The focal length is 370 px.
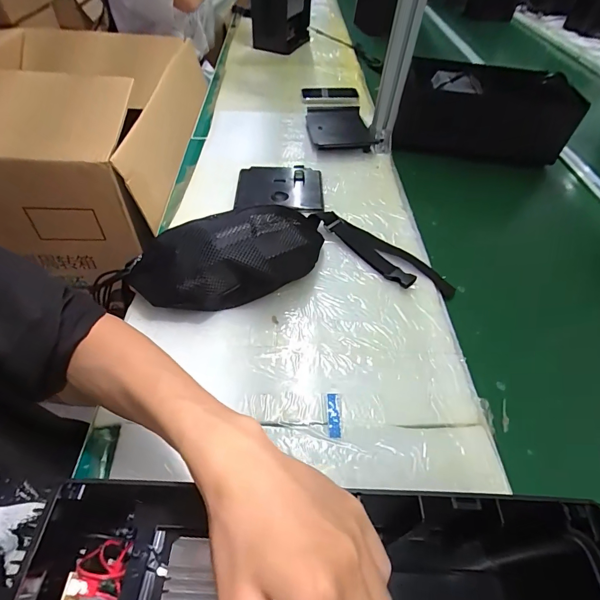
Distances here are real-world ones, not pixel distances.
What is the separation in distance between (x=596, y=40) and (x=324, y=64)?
1229mm

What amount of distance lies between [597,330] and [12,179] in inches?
56.02

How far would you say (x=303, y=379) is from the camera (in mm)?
429

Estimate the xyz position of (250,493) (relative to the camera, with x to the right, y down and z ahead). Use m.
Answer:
(-0.027, 0.106, 0.202)

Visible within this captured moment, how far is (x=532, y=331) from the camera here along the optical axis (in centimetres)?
118.4

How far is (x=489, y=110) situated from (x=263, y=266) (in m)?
0.612

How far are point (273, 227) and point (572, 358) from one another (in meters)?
1.129

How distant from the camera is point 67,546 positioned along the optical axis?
1.004 feet

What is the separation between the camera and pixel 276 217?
0.526 m

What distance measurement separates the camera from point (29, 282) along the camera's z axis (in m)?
0.286

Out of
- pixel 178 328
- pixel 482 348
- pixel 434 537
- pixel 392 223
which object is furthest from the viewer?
pixel 482 348

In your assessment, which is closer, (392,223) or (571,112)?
(392,223)

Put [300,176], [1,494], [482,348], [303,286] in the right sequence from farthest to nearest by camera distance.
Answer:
[482,348] > [300,176] > [303,286] > [1,494]

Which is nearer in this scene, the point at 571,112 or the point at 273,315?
the point at 273,315

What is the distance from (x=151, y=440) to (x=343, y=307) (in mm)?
282

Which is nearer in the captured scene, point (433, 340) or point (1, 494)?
point (1, 494)

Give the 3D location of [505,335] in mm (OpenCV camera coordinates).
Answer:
(690, 119, 1233)

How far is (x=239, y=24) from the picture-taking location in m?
1.413

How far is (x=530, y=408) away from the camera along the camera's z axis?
1.256 metres

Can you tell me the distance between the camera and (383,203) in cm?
65.6

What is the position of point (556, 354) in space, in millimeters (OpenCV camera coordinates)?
(817, 173, 1172)

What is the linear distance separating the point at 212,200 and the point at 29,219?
287 mm

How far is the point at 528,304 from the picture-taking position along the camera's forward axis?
1.133 m
